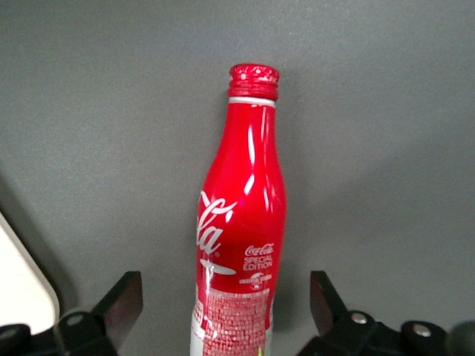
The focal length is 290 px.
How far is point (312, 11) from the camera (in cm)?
17.9
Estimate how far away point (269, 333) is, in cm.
16.7
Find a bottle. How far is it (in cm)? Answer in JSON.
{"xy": [243, 203], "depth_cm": 14.3}
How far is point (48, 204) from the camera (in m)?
0.193
